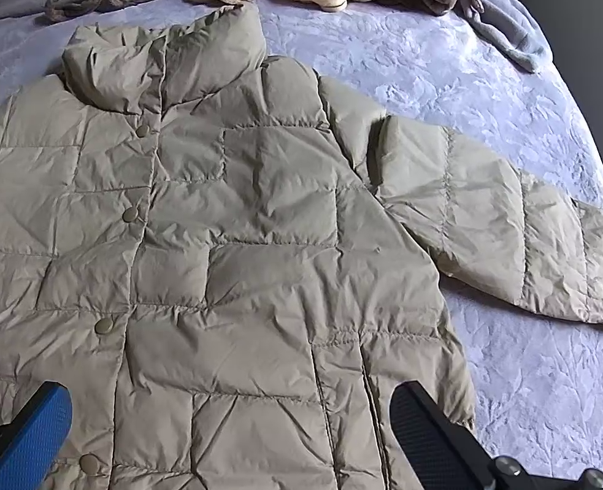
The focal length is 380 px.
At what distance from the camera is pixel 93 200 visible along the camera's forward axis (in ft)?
0.987

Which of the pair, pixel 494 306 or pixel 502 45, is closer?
pixel 494 306

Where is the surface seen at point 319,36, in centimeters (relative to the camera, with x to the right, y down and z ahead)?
(3.5, -27.0, 43.8)

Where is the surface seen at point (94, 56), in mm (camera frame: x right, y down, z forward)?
(-201, -203, 313)

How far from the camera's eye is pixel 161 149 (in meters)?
0.333

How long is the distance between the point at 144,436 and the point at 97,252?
0.148 metres

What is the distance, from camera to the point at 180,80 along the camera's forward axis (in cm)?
33.5

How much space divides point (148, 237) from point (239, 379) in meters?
0.136

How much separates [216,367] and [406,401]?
6.46 inches

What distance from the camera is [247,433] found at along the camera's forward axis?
0.709 ft

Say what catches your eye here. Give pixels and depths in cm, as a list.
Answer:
- sleeve (515, 233): 32.5 cm

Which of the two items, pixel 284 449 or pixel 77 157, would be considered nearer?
pixel 284 449

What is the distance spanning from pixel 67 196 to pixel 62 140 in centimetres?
7.1

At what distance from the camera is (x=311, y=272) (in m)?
0.275

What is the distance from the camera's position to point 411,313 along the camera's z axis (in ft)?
0.906

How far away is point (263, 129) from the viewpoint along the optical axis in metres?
0.332

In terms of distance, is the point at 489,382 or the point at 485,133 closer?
the point at 489,382

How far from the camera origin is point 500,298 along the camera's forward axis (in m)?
0.322
